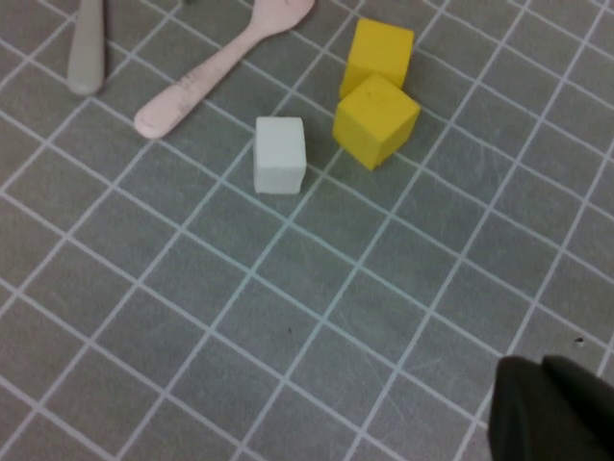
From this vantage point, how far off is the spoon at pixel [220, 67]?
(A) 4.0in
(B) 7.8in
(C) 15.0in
C
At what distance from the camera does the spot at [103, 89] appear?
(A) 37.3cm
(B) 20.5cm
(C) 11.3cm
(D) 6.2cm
A
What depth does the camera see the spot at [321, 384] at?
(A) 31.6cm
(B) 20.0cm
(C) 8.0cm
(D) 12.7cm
A
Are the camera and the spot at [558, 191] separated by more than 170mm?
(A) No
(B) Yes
B
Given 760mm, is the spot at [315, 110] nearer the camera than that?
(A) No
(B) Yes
B
